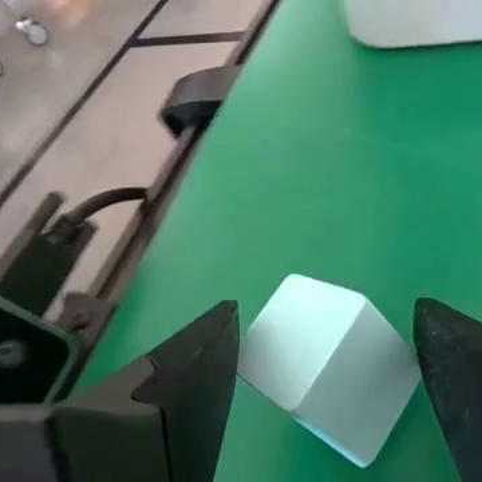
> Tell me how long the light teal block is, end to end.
about 1.6 inches
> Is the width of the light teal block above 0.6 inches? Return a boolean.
true
